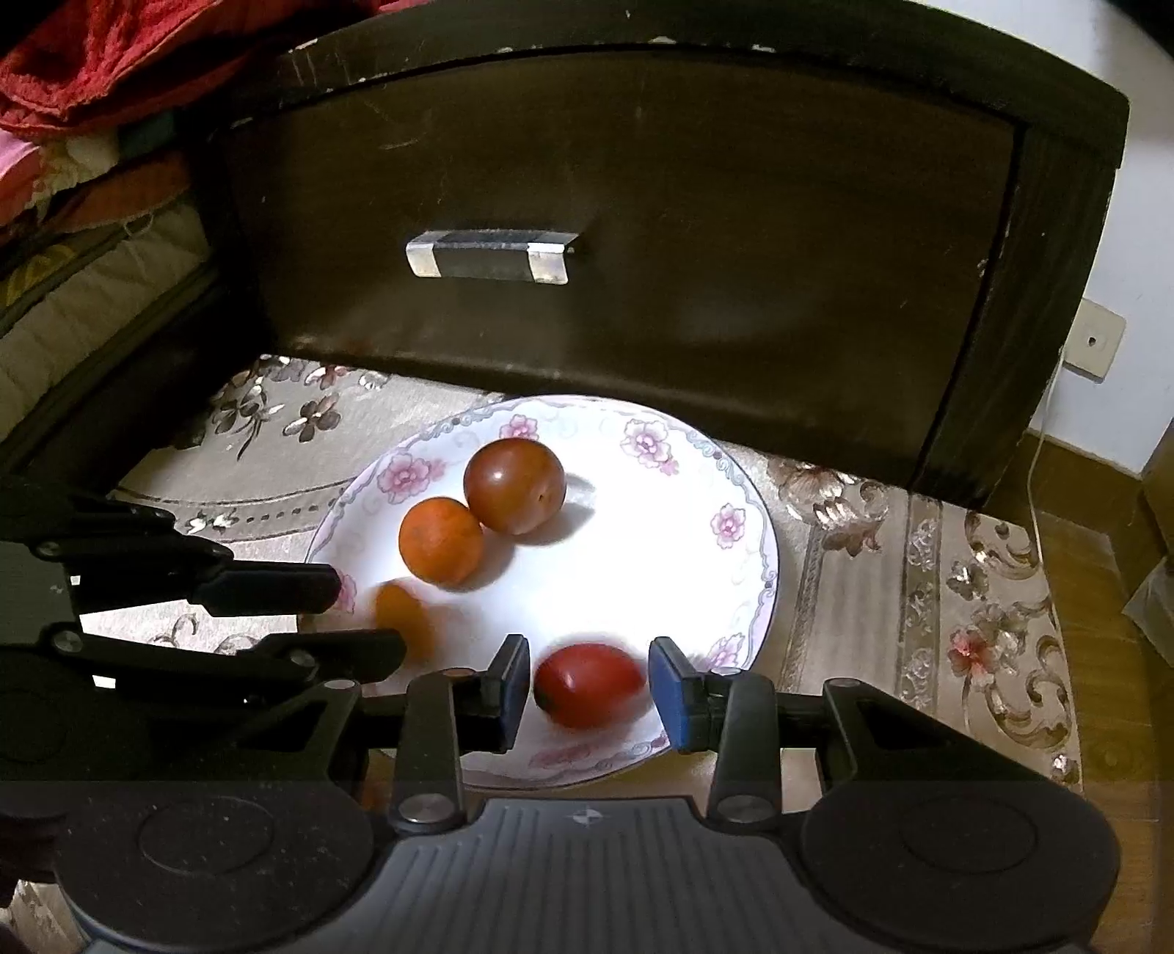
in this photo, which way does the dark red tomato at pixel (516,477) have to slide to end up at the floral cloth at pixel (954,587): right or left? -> Right
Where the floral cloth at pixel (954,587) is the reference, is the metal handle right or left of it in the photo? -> Left
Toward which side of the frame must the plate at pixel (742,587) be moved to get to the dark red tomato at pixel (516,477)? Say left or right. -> Left
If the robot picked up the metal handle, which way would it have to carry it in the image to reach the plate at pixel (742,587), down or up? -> Down
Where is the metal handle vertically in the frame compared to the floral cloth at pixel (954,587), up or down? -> Up
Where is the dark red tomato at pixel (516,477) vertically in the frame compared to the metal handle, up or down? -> Down
